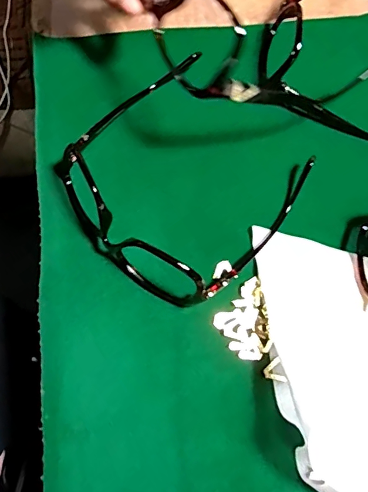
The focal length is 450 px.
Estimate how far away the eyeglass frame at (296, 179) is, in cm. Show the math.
Edges: (67, 146), (254, 259)
Real size ~ 15.6 cm
Size in the image = sqrt((254 - 67)**2 + (259 - 146)**2) = 218 px
Depth = focal length * real size / size in the image = 450 * 15.6 / 218 = 32.2 cm
